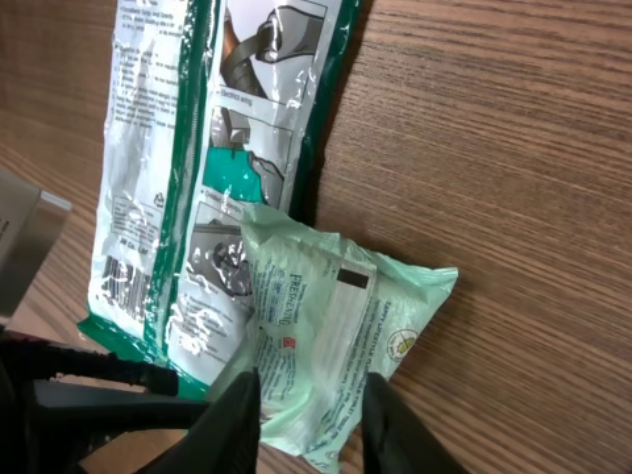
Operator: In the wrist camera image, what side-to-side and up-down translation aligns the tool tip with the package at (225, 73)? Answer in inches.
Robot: Left by 1.5 in / up by 2.3 in.
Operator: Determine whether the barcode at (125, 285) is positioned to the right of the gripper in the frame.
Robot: Nope.
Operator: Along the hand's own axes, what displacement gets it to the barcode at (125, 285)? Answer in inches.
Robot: Left by 4.2 in / down by 2.2 in / forward by 5.4 in.
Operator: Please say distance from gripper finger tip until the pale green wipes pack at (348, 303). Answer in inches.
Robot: 2.2 in.
